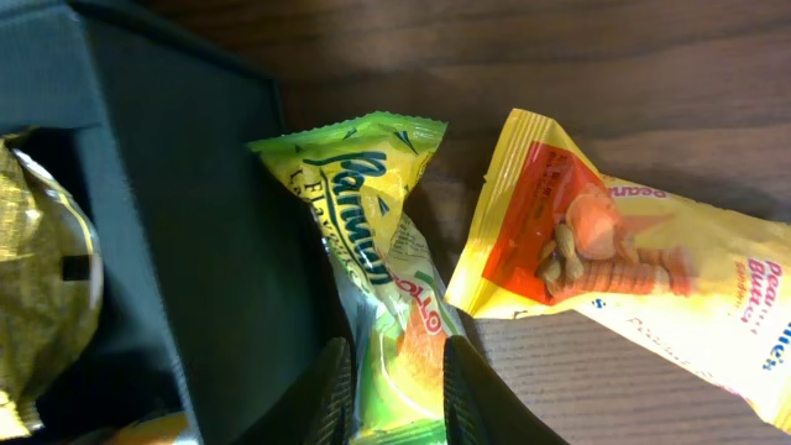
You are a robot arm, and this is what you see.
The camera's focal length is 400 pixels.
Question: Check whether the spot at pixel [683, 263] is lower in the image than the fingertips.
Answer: no

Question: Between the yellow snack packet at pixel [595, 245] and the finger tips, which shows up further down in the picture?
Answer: the finger tips

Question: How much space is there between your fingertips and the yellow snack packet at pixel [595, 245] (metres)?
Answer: 0.068

